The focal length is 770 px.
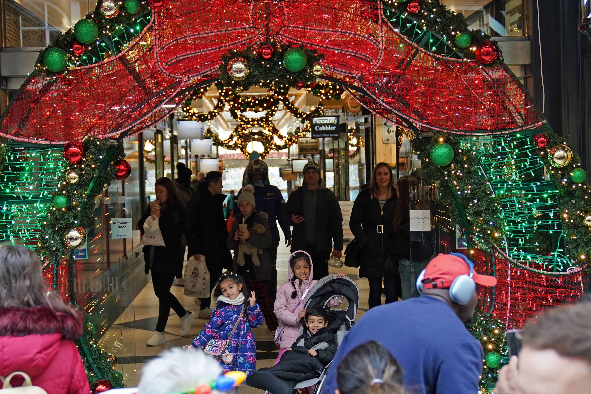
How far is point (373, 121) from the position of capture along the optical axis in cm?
1387

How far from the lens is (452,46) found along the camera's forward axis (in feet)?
18.3

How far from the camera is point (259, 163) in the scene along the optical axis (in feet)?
30.8

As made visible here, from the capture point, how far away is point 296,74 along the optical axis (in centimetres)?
543

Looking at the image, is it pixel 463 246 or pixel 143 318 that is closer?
pixel 463 246

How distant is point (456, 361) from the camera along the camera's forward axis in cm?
259

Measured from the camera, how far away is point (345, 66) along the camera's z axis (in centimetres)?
555

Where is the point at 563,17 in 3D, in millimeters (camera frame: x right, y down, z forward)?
(2229, -1492, 6440)

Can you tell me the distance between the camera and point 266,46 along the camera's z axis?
5.36m

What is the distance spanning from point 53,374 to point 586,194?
384cm

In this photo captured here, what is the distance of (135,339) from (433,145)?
10.6ft

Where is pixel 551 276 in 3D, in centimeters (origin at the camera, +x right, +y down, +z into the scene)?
(177, 55, 538)

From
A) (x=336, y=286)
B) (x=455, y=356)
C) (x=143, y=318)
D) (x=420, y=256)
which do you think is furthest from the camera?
(x=143, y=318)

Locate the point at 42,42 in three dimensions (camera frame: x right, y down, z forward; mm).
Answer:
(-2238, -1370, 6747)

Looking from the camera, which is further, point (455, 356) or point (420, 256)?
point (420, 256)

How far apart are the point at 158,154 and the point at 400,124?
10520mm

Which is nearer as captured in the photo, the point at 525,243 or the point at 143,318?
the point at 525,243

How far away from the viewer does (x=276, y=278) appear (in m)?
11.1

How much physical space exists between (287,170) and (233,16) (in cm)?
2476

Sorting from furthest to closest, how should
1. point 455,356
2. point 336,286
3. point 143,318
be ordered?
point 143,318
point 336,286
point 455,356

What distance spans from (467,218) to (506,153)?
1.87 ft

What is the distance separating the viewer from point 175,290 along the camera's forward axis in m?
11.1

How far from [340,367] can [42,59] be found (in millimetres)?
4229
